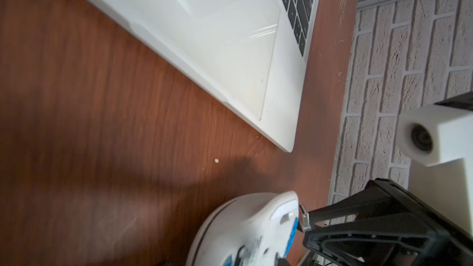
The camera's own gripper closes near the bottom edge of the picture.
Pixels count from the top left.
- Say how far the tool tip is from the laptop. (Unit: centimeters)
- 11.3 centimetres
